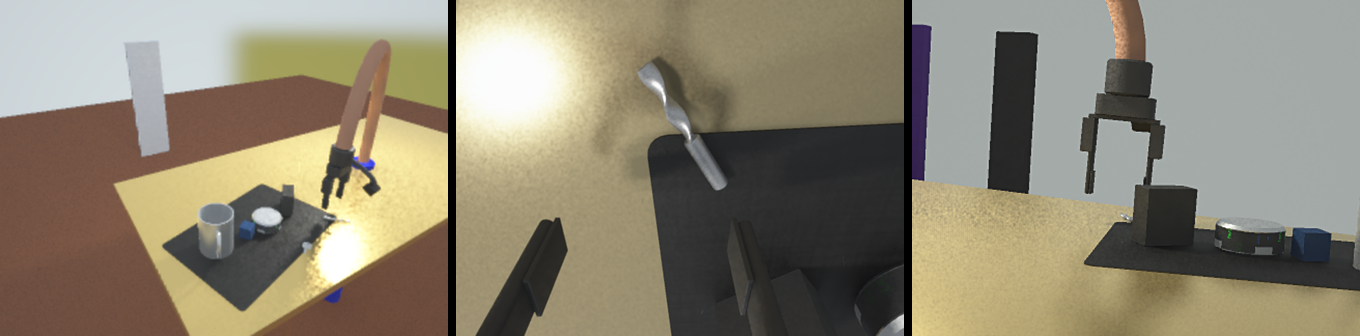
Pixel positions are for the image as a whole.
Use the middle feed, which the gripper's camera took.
does the spot at pixel (646, 159) exceed 12 centimeters in distance from the camera
Return a boolean.
Answer: True
I need to know: is the spot at pixel (480, 211) over 7.2 centimeters from the camera? Return a boolean.
Answer: True
camera to the spot at pixel (590, 51) distance pls
(Unit: centimeters) Answer in a sentence.
Answer: It's 12.8 centimeters away.
which is nearer, the spot at pixel (798, 298) or the spot at pixel (531, 98)
Answer in a sentence.
Answer: The nearer one is the spot at pixel (531, 98).
Looking at this photo, what's the depth of the spot at pixel (506, 212)? (Unit: centimeters) Tell me briefly.
Answer: Roughly 17.8 centimeters.
I'm checking: the spot at pixel (628, 52) further than 20 centimeters from the camera? Return a boolean.
Answer: False
